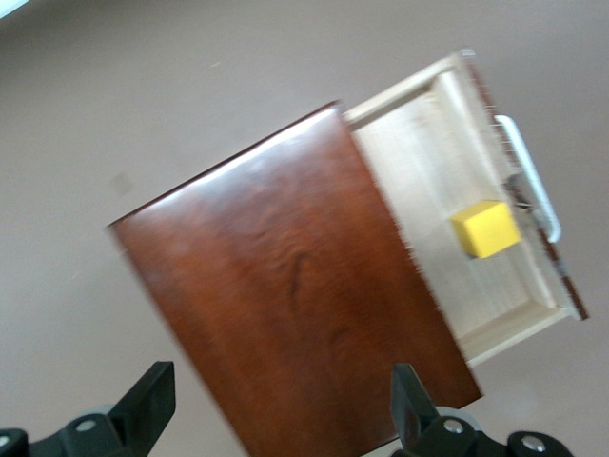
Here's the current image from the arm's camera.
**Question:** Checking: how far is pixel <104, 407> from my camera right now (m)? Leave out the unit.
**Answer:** 0.612

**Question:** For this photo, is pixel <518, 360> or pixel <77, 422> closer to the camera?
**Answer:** pixel <77, 422>

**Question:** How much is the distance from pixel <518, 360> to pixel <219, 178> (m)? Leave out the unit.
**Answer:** 0.564

